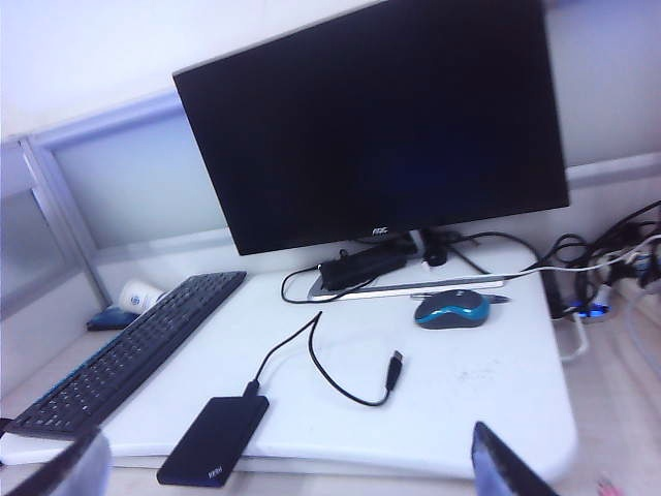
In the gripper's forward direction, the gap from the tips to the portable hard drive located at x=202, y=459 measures 23.3cm.
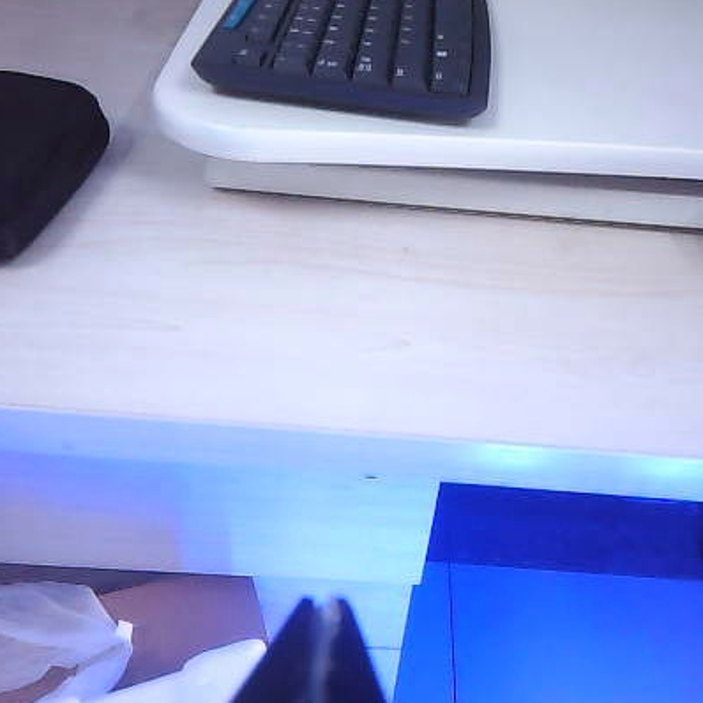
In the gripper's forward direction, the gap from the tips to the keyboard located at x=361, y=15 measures 40.3cm.
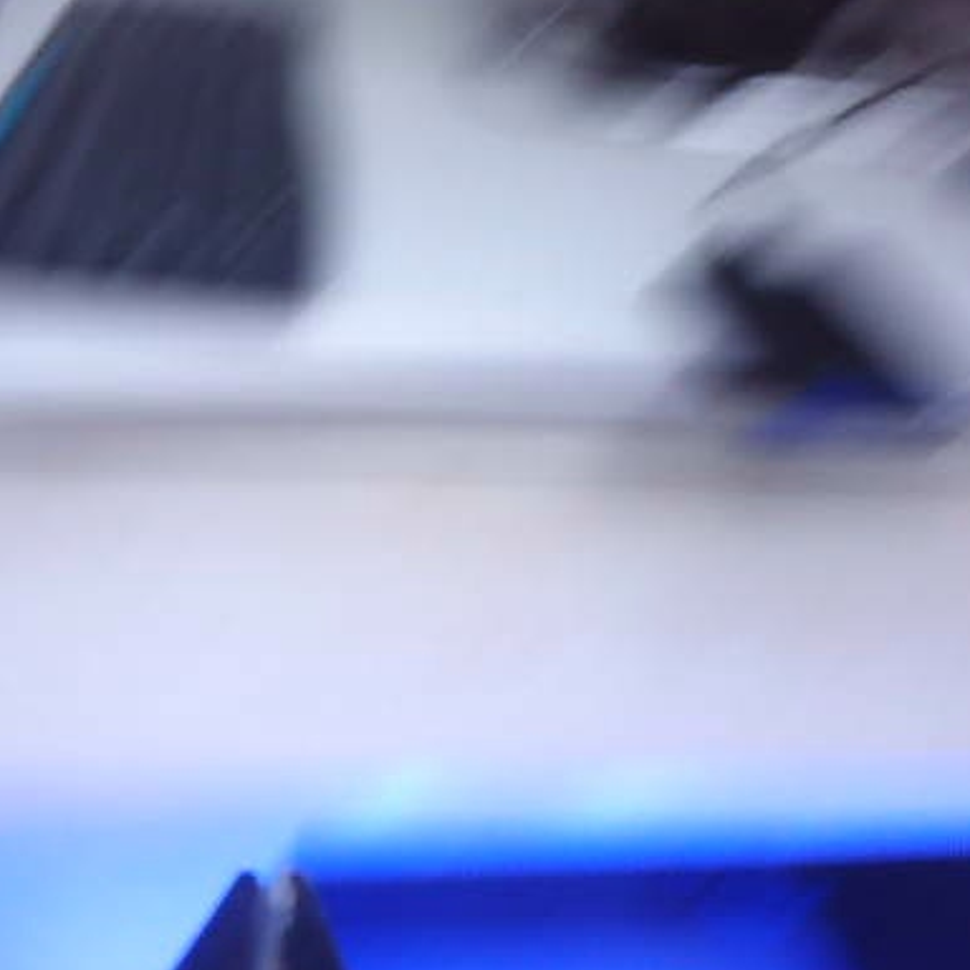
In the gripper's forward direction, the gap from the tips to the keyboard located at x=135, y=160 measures 41.0cm.
